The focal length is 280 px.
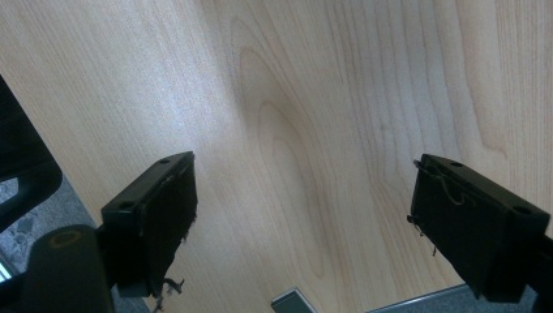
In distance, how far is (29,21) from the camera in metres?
0.140

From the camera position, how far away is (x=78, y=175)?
0.165 metres

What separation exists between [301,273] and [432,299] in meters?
0.100

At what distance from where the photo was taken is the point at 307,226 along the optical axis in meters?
0.182

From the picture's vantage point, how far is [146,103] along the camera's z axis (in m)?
0.154

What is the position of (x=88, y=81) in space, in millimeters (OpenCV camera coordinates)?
(-100, -40, 150)

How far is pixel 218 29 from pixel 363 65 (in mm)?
79

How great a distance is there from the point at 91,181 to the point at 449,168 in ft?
0.594

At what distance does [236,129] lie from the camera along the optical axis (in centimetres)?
16.1

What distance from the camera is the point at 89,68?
0.148 meters

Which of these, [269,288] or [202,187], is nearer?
[202,187]

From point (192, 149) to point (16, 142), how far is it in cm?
25.0

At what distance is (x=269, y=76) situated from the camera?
153 millimetres

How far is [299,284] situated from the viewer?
0.643 feet

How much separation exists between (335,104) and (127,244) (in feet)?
0.412

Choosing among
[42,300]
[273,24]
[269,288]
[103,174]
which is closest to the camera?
[42,300]

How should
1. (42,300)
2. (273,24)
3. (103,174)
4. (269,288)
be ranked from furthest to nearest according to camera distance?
(269,288) → (103,174) → (273,24) → (42,300)

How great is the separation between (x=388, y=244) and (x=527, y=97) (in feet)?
0.393

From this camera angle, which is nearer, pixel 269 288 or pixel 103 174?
pixel 103 174

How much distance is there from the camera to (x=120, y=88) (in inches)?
5.95

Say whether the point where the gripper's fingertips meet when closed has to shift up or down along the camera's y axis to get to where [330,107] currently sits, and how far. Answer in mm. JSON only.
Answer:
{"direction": "up", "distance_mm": 34}

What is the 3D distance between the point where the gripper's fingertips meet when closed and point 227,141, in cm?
6.4

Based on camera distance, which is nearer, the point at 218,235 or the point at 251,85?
the point at 251,85

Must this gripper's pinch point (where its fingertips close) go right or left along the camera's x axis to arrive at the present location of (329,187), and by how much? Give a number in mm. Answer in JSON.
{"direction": "right", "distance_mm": 24}

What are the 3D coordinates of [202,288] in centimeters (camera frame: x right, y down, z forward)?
(-5.0, 9.1, 19.3)

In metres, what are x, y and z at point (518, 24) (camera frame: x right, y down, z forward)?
(0.128, -0.070, 0.149)

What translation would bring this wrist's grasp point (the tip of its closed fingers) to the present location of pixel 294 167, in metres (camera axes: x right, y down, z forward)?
(0.002, 0.000, 0.057)
